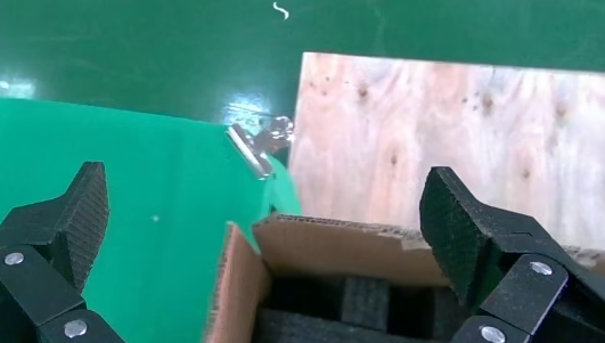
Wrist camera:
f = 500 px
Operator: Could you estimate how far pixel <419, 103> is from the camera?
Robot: 59.3 cm
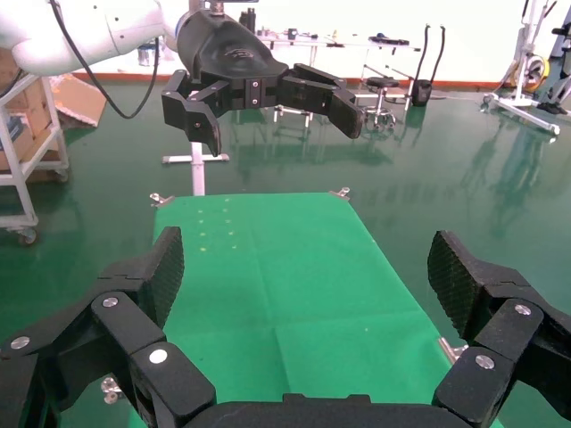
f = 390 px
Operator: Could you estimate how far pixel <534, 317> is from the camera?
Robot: 9.7 cm
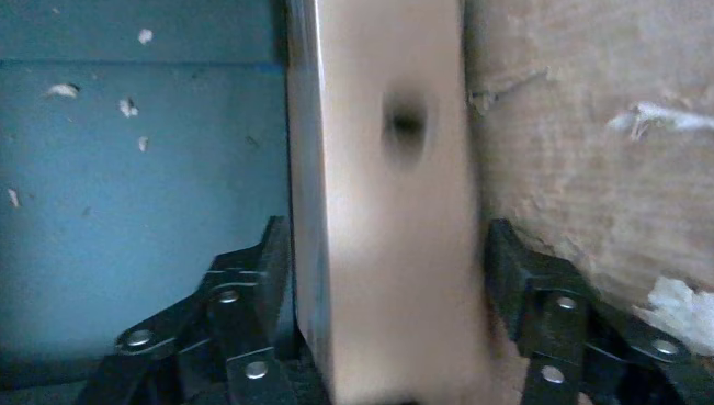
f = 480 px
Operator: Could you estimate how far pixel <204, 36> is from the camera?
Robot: 25.6 cm
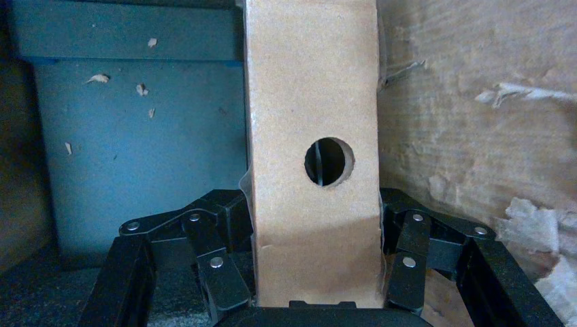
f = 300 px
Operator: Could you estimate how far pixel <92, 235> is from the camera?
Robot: 26.7 cm
